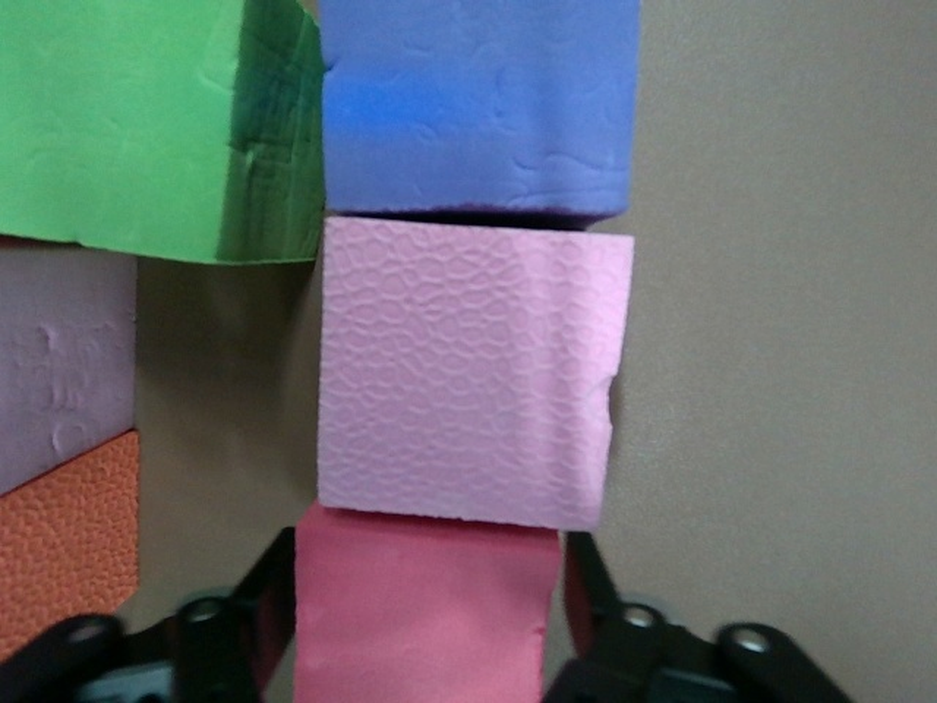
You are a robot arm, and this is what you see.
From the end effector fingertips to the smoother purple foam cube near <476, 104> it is 12.5 cm.
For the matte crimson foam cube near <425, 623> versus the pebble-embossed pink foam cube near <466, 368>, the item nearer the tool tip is the matte crimson foam cube.
